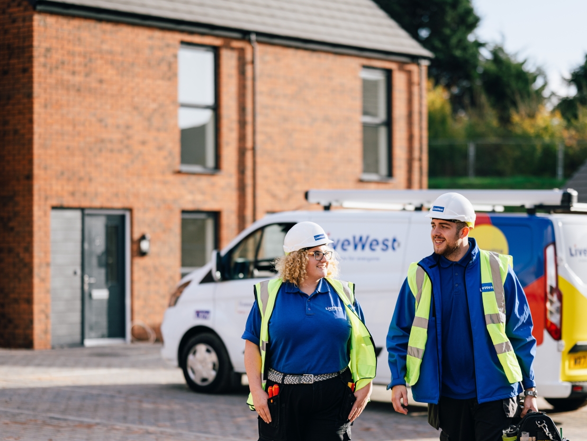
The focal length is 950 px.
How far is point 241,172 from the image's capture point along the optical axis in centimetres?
1886

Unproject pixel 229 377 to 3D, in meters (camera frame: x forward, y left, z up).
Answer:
(11.07, 0.74, -1.81)

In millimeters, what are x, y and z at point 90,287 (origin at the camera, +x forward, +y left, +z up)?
(16749, 3556, -1162)

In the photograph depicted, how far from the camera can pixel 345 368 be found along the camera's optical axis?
4963 mm

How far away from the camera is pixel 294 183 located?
64.3ft

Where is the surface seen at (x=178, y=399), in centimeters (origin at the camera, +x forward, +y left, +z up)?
(1075, 130, -201)

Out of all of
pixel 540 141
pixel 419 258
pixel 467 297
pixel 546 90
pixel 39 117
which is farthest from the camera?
pixel 546 90

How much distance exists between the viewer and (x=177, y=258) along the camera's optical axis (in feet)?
58.4

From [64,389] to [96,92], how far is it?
676 cm

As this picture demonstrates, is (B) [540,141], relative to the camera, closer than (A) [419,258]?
No

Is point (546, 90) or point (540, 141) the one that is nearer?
point (540, 141)

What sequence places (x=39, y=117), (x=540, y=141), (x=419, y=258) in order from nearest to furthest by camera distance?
(x=419, y=258) < (x=39, y=117) < (x=540, y=141)

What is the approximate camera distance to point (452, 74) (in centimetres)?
4992

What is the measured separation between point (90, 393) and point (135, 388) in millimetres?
699

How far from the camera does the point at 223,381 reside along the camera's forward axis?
1105 centimetres

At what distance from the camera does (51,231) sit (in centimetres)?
1621

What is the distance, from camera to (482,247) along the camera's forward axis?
367 inches

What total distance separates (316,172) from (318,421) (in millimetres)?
15246

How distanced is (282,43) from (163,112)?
3.26 m

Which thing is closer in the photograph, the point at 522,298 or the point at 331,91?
the point at 522,298

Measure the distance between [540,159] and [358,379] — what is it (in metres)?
31.2

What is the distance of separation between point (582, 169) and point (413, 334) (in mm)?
18948

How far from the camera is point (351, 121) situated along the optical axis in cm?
2059
